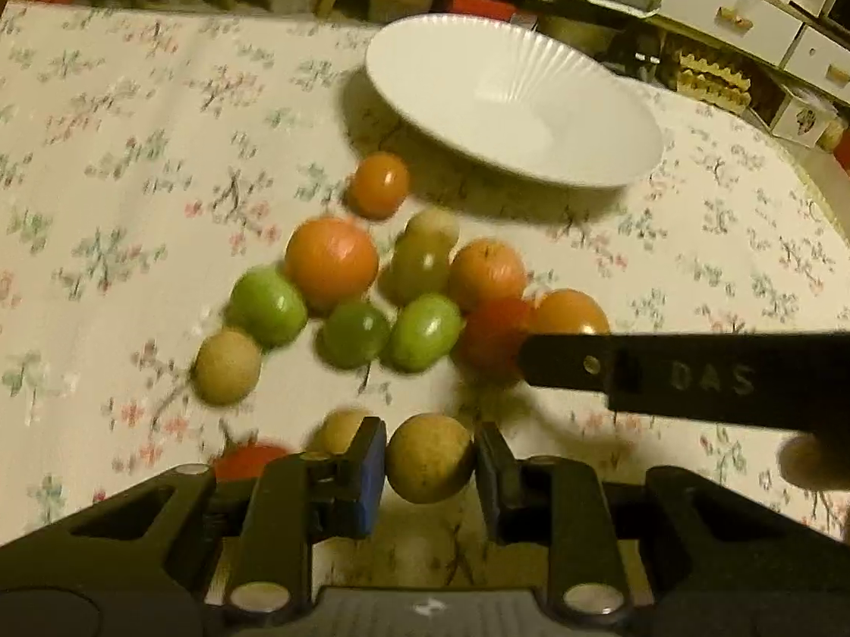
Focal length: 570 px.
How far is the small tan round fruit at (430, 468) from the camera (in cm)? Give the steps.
Physical span ≈ 2.2 cm
Edge pixels: (430, 413), (430, 503)
Span in the image = 503 - 413 = 90 px
Depth = focal length * physical span / span in the image = 570 * 2.2 / 90 = 13.9 cm
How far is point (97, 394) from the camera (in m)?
0.20
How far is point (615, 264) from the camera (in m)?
0.32
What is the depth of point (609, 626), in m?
0.06
